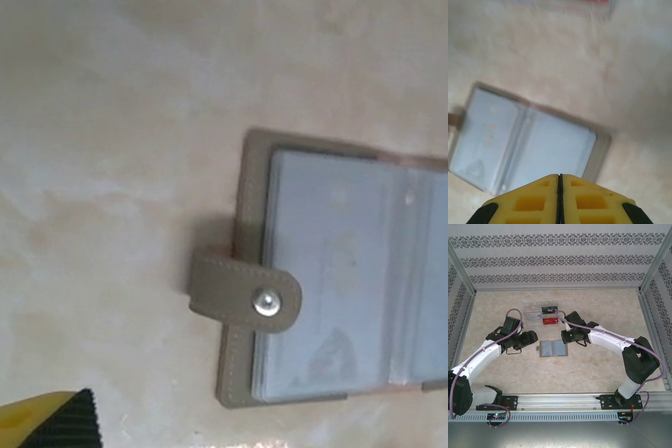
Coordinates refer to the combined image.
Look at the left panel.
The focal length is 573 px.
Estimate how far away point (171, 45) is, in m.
0.19
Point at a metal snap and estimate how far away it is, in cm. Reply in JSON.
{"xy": [266, 300], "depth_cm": 19.4}
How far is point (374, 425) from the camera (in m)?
0.26
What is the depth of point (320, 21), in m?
0.22
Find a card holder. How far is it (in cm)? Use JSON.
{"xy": [384, 270], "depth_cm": 24.0}
